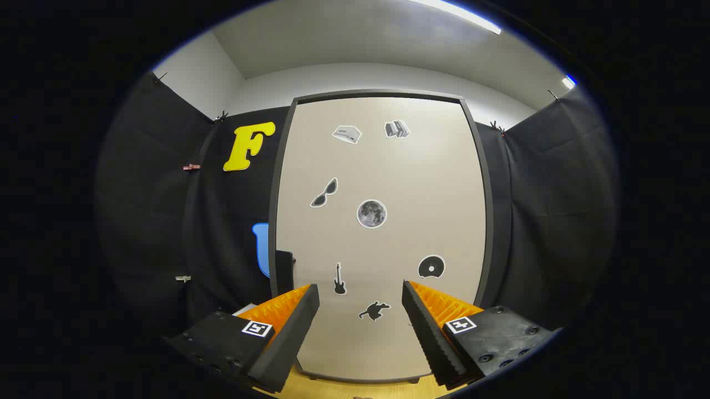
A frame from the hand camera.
Checking: how far is the moon at pixel (371,214) from my camera right now? [cm] Digits only. Answer: 26.3
Range to the dark handle at pixel (284,271)? [cm] Digits only. Answer: 26.1
Find which of point (282,119) and point (275,221) lies farther from the camera. Answer: point (282,119)
In this picture, how far from the camera is the guitar at pixel (338,282)? [cm] Digits only. Answer: 25.3
